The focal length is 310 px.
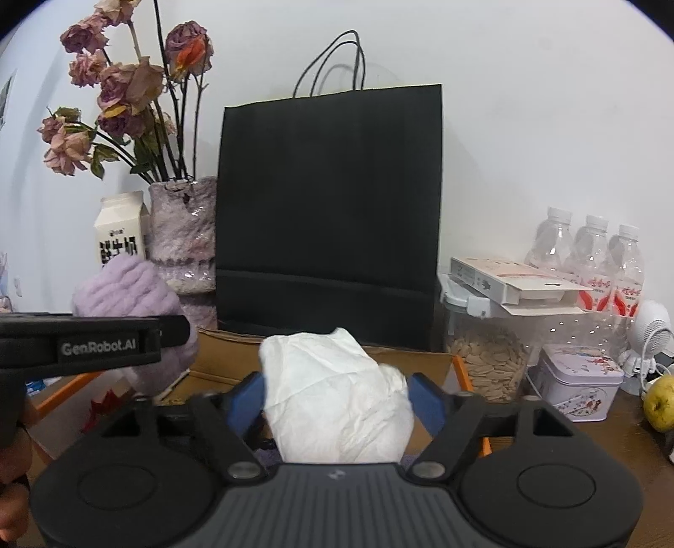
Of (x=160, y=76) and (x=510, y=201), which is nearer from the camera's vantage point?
(x=160, y=76)

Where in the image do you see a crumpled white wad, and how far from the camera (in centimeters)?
(337, 400), 12.8 centimeters

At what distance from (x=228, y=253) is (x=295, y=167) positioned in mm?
126

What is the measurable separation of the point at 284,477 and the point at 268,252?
30.0 cm

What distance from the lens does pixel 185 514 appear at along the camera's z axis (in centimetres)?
3.9

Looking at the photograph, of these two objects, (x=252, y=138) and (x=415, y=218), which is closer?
(x=415, y=218)

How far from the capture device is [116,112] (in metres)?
0.22

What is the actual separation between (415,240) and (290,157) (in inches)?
6.03

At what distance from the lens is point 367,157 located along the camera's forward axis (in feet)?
0.89

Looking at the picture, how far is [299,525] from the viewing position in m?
0.04

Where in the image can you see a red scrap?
[107, 405]

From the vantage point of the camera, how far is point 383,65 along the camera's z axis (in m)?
0.33

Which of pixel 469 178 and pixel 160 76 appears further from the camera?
pixel 469 178

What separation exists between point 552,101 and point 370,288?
0.36 metres

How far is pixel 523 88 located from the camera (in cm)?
28.2

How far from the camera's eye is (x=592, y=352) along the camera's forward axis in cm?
28.7

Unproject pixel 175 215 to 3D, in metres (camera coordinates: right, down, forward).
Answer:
(-0.196, -0.106, 0.331)

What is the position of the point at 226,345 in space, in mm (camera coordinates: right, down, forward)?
(-124, 46, 328)

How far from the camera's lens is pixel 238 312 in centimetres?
36.1
